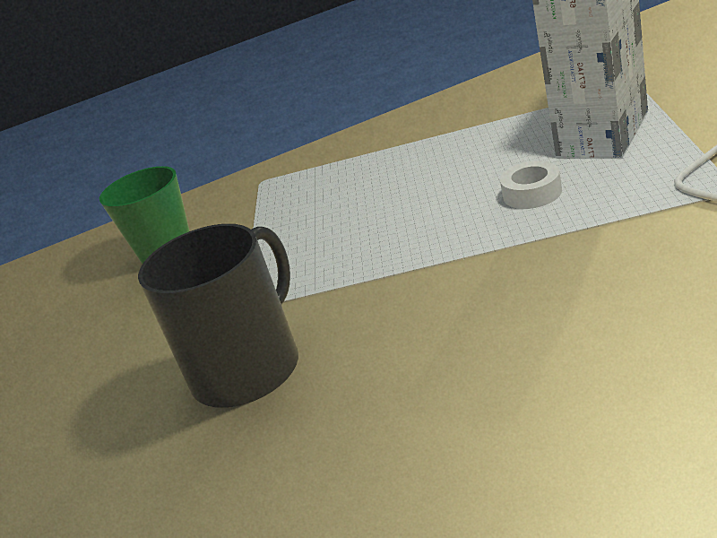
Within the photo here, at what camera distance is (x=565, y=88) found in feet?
2.508

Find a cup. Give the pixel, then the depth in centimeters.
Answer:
[149, 212], 79.4 centimeters

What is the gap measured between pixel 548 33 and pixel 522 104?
0.196 metres

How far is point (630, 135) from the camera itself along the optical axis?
79.5 centimetres

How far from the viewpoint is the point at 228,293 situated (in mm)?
579

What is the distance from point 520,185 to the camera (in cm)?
74.6

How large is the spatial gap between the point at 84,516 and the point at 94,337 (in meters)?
0.220

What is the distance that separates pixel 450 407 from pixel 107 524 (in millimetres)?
235

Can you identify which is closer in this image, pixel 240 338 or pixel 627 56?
pixel 240 338

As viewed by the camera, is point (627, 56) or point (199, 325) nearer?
point (199, 325)

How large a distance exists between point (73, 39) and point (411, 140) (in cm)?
317.7

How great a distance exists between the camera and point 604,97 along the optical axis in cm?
75.2

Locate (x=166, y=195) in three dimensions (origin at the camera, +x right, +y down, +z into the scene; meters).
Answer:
(-0.179, -0.068, 0.799)

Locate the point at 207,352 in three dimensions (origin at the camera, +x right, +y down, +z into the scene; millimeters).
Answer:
(-105, 58, 597)

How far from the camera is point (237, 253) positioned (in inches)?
25.50

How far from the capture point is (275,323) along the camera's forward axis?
2.027 feet

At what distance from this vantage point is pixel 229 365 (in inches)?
23.74

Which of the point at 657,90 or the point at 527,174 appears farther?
the point at 657,90
